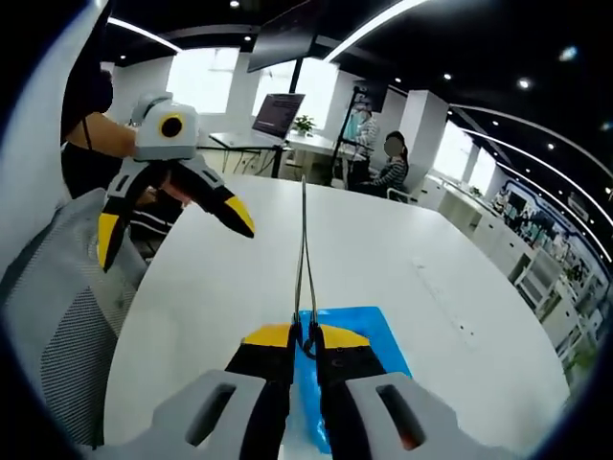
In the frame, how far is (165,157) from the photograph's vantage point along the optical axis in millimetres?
173

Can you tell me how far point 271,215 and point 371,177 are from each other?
230.1cm

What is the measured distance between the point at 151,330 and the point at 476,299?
69.9 centimetres

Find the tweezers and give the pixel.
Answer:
[304,249]

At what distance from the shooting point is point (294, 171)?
337.3 cm

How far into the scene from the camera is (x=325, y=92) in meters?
3.66

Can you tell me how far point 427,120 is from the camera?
10.492 ft

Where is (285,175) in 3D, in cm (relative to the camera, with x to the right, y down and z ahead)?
(-35.3, -94.9, 319.4)

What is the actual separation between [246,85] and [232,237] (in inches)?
179.62

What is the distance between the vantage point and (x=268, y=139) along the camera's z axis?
0.85m

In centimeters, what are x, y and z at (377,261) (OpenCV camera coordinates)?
(16.3, 6.3, 44.7)

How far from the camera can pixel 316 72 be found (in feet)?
11.07

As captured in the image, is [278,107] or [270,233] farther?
[278,107]

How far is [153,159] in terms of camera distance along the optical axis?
0.539 feet

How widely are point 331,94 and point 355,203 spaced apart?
422.0 cm

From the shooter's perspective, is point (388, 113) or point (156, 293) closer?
point (156, 293)

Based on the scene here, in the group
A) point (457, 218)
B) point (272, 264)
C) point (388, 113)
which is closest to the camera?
point (272, 264)

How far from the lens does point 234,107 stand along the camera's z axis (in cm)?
361.9

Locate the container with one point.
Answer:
(359, 331)
